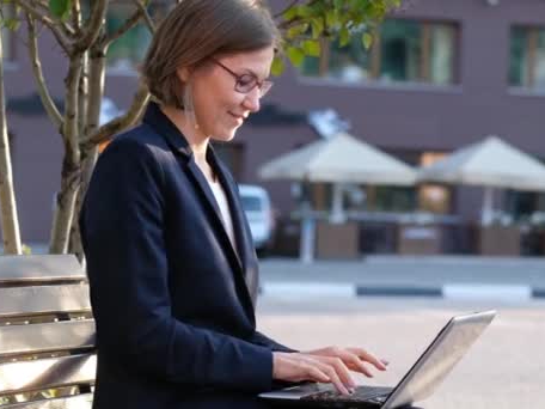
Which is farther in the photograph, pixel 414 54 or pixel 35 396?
pixel 414 54

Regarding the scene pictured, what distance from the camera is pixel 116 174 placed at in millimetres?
2775

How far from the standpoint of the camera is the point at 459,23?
30.6 meters

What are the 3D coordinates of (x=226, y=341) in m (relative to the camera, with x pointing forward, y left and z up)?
(2.82, 0.10, -0.29)

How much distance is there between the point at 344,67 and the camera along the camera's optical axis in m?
30.1

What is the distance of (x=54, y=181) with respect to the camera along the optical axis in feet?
92.8

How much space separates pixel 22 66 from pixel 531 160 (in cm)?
1064

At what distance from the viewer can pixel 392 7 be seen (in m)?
5.14

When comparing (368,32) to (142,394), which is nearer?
(142,394)

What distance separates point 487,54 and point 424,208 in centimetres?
376

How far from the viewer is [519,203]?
34.5 meters

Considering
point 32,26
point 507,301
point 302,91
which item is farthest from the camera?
point 302,91

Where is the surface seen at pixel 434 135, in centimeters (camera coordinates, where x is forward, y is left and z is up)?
(3034, -364, 154)

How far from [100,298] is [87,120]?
272 cm

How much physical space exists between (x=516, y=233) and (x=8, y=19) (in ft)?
76.1

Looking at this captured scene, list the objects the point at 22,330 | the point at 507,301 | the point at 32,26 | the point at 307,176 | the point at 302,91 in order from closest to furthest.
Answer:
the point at 22,330 < the point at 32,26 < the point at 507,301 < the point at 307,176 < the point at 302,91

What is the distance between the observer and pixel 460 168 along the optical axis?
26.2 meters

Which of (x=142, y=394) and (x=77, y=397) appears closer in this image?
(x=142, y=394)

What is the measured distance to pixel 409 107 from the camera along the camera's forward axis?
30.3 metres

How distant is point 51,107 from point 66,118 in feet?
1.04

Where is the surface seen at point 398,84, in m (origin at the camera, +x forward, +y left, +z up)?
(30.42, -2.84, 2.71)

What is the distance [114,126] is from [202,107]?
2094mm

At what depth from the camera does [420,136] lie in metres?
30.3
